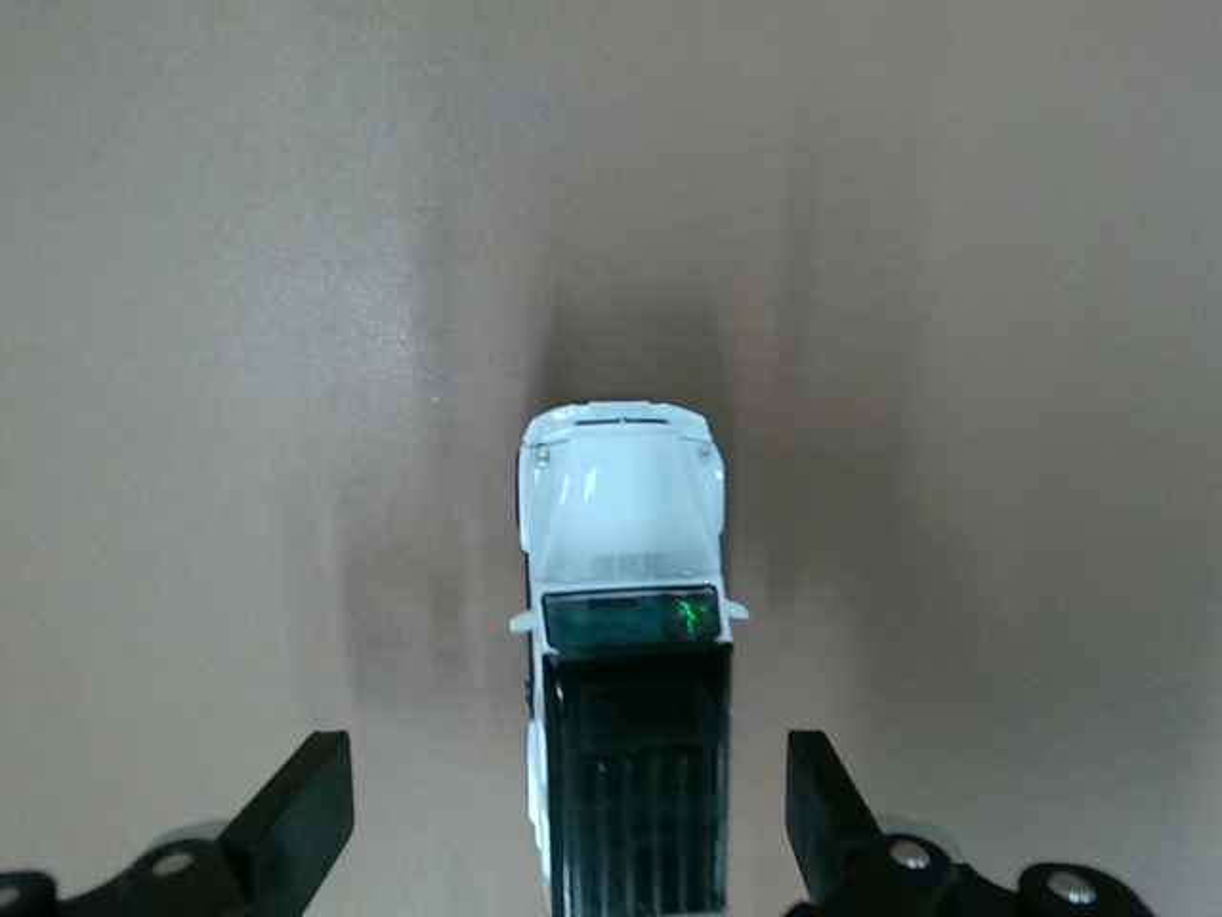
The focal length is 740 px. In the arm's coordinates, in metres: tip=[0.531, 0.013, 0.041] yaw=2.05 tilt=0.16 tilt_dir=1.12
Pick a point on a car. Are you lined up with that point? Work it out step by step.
Car: pixel (621, 478)
Going straight down, the gripper lands at: (570, 746)
Offset right in the image ~ 0.015 m
Offset up in the image ~ 0.057 m
Image right, in the arm's axes = (cos(yaw), sin(yaw)) = (cos(2.05), sin(2.05)) = (-0.461, 0.887)
Image up, in the arm's axes = (-sin(yaw), cos(yaw)) = (-0.887, -0.461)
Move = offset right * image right + offset up * image up = 0.015 * (-0.461, 0.887) + 0.057 * (-0.887, -0.461) = (-0.057, -0.013) m
Goal = tip + move = (0.531, 0.013) + (-0.057, -0.013) = (0.474, 0.000) m
Distance to move = sqrt((-0.057)**2 + (-0.013)**2) = 0.058 m
Lined up (within 0.02 m)? 0.058 >= 0.02, so no
